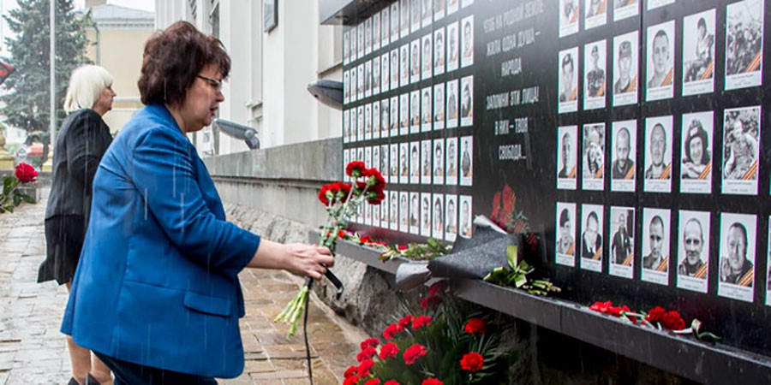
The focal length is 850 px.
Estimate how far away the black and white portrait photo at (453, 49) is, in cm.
402.7
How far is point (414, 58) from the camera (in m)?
4.508
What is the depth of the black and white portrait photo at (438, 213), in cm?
425.8
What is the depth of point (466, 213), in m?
3.941
